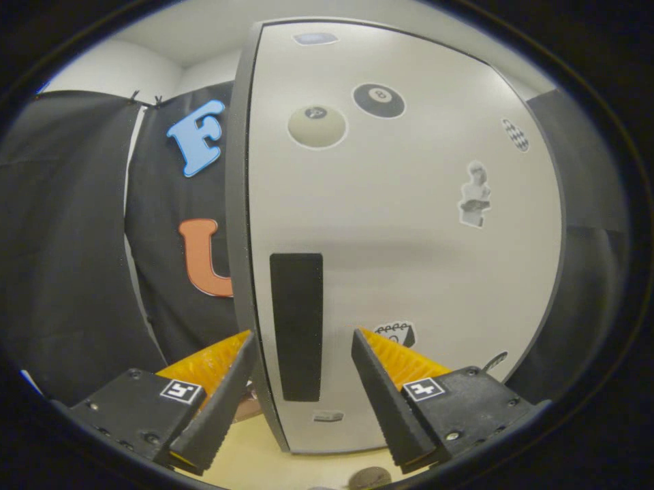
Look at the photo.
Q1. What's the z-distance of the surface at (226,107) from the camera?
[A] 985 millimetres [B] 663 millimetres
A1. B

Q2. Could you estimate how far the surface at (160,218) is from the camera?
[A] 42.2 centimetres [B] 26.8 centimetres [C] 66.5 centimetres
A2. C

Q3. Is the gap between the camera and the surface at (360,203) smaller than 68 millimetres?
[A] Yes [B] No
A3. B

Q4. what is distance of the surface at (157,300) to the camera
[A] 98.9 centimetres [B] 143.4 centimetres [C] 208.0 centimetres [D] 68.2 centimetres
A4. D

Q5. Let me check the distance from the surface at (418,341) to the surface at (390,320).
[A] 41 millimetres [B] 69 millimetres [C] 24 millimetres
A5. A

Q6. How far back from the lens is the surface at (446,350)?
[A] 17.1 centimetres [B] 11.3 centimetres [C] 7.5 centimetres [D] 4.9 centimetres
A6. A

